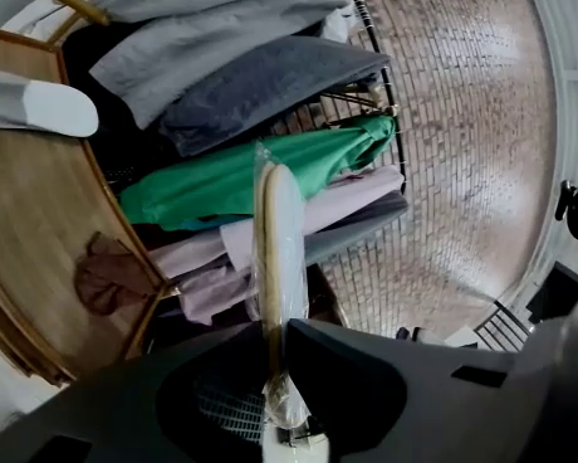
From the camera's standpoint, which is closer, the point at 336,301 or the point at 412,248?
the point at 336,301

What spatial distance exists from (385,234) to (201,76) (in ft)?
3.840

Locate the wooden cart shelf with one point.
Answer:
(18, 219)

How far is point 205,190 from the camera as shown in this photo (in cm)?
38.9

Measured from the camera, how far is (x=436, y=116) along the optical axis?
828 mm

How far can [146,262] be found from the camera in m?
0.376

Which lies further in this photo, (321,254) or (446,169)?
(446,169)

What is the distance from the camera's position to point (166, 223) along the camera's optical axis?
1.398ft

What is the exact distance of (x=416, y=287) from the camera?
143.2cm

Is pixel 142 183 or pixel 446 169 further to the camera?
pixel 446 169

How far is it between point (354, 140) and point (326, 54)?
19.3 centimetres

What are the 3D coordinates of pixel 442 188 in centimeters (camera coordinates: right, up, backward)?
(101.3, 27.0, -104.3)

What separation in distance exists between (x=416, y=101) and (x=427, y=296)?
5.353 ft

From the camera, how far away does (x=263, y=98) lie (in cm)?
29.7

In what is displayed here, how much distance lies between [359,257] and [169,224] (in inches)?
41.09

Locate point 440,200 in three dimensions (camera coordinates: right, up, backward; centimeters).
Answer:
(101.7, 19.3, -108.2)

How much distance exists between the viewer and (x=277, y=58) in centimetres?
27.4

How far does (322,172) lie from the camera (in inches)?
16.09
